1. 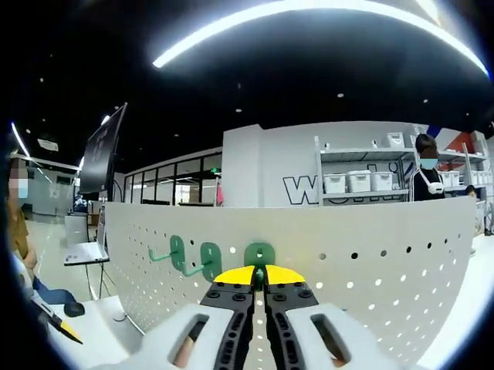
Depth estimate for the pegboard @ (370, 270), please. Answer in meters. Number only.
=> 0.095
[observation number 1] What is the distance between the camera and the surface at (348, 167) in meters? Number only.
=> 2.216
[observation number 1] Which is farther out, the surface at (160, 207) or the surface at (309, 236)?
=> surface at (160, 207)
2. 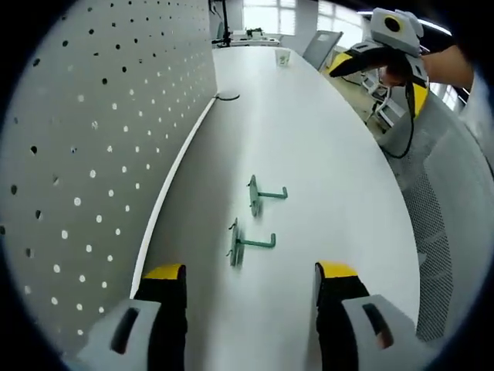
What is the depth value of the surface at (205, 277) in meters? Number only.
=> 0.135
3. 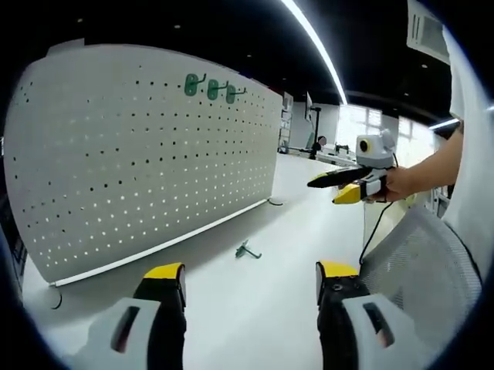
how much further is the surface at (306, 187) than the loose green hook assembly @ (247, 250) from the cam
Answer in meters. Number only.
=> 0.470
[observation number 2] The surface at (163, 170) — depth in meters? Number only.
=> 0.184
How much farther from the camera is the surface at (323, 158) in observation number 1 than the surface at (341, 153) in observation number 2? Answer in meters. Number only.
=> 1.873
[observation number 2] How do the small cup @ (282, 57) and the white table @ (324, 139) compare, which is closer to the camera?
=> white table
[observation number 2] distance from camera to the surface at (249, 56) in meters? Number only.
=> 0.745
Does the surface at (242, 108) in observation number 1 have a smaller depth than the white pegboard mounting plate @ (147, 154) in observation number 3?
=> no
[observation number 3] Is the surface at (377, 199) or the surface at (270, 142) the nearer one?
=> surface at (377, 199)
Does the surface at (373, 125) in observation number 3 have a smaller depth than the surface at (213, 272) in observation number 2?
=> no
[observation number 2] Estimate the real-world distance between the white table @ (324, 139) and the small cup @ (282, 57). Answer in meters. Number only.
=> 0.558
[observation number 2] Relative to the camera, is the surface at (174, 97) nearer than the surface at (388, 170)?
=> yes
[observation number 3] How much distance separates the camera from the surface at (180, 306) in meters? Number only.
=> 0.061
